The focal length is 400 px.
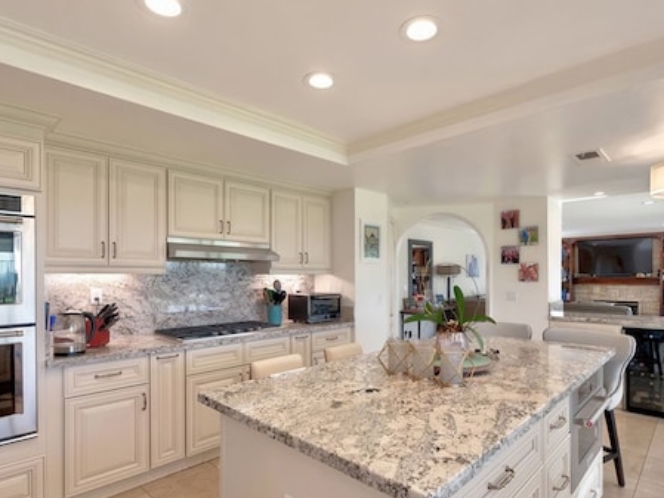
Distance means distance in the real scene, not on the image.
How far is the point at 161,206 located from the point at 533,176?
309 centimetres

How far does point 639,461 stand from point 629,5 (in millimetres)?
2934

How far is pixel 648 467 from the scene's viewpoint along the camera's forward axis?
8.36 feet

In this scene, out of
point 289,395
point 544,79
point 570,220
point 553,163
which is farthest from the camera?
point 570,220

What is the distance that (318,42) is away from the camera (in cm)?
182

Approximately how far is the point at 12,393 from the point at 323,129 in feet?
7.78

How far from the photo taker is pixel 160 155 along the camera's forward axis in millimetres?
3037

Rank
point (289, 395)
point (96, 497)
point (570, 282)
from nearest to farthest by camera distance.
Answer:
point (289, 395), point (96, 497), point (570, 282)

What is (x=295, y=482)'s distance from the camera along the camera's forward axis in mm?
1168

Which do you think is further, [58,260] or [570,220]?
[570,220]

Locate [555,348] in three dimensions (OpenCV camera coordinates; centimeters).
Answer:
(136, 61, 229)

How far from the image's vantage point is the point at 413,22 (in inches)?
65.5

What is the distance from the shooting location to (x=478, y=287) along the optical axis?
8.52 metres

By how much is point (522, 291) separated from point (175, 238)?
367 centimetres

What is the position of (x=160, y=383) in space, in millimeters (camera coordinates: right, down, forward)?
(-1131, 903, 2667)

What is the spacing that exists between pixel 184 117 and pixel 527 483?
236cm

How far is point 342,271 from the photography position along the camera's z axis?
4041mm

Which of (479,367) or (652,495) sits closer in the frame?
(479,367)

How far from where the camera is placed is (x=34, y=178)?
2.26 metres

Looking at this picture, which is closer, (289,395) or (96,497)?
(289,395)

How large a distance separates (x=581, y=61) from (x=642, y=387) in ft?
11.1

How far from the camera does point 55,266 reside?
2.58m

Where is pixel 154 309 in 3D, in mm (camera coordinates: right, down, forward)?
(-1392, 492, 3220)
